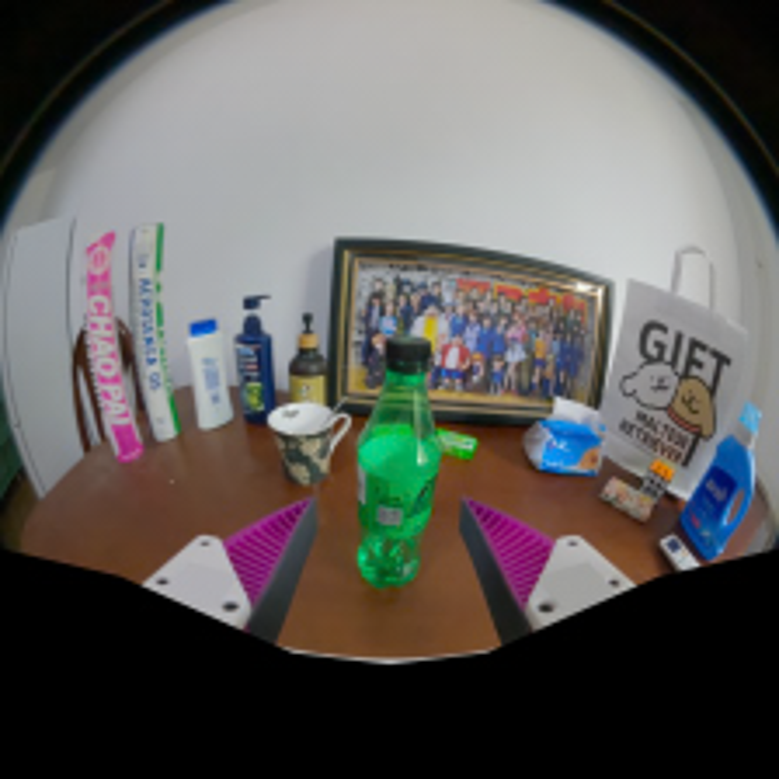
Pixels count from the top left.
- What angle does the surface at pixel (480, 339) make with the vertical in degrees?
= 11
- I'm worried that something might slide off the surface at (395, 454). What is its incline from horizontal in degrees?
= 64
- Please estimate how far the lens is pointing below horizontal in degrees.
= 22
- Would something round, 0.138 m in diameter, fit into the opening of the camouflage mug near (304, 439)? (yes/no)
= No
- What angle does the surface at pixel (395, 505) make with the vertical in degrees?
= 3
